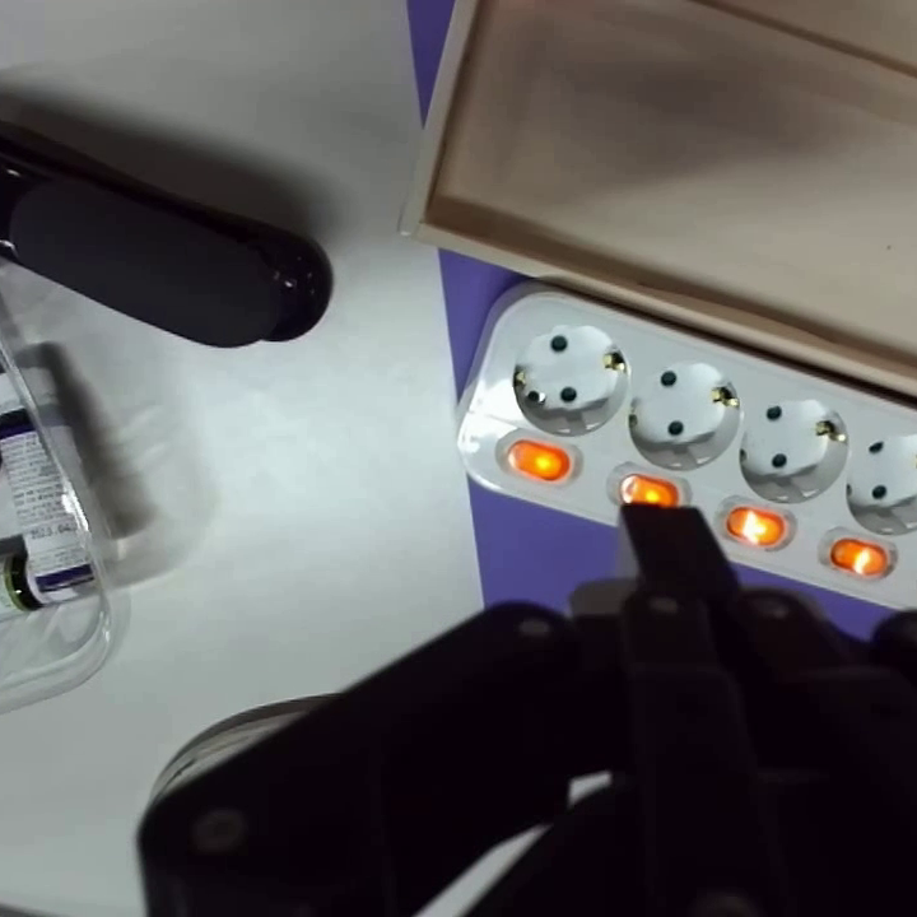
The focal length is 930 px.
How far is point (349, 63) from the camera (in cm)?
31.9
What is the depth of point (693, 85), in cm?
32.1
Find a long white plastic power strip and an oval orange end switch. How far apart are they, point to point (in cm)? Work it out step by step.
Long white plastic power strip: pixel (832, 510), depth ≈ 33.6 cm
Oval orange end switch: pixel (538, 460), depth ≈ 32.8 cm
Difference across the image ≈ 10.8 cm
Depth difference = 33.6 - 32.8 = 0.8 cm
Straight-line distance = sqrt(difference across the image^2 + depth difference^2) = sqrt(10.8^2 + 0.8^2) = 10.8 cm
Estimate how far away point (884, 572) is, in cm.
34.8
